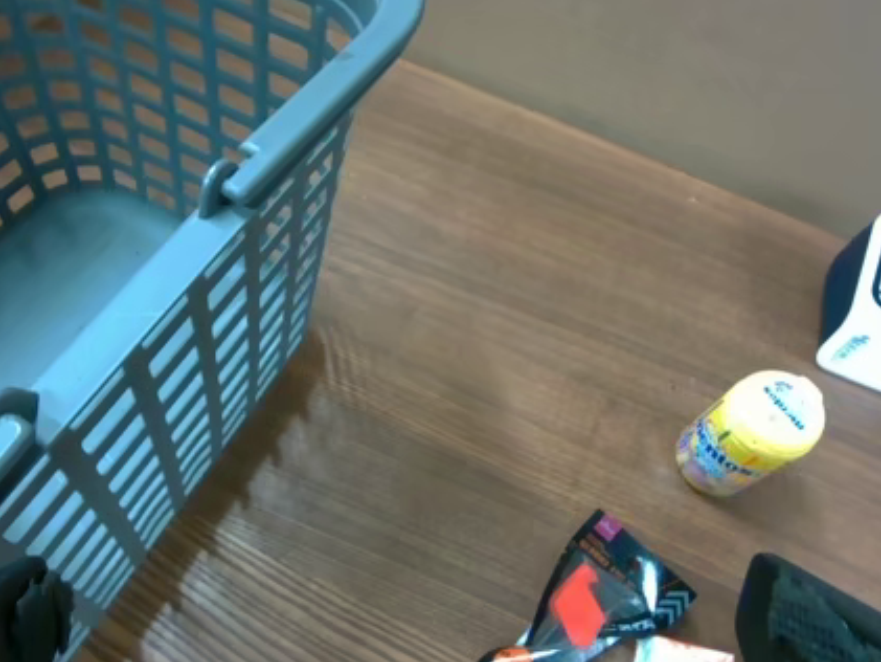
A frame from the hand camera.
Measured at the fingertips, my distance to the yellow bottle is 39.5 cm.
